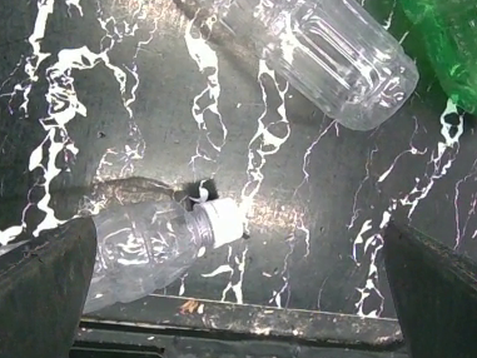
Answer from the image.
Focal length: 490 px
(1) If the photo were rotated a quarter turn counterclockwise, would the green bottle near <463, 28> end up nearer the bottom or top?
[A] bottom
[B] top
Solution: B
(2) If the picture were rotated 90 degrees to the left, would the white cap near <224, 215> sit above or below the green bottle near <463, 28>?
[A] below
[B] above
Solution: A
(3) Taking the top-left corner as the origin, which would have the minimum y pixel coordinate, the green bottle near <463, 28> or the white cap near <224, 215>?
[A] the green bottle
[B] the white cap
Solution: A
